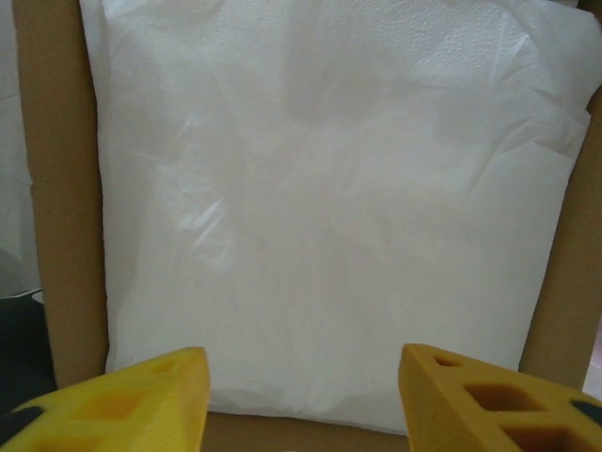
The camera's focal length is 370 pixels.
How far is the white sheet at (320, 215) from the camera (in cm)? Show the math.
True span ≈ 19.0 cm
Edges: (104, 215), (557, 215)
Apparent span = 557 - 104 = 453 px
Distance from the camera = focal length · true span / apparent span = 370 · 19.0 / 453 = 15.5 cm
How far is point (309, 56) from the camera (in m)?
0.147
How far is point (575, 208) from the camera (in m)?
0.142
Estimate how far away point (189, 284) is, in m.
0.170
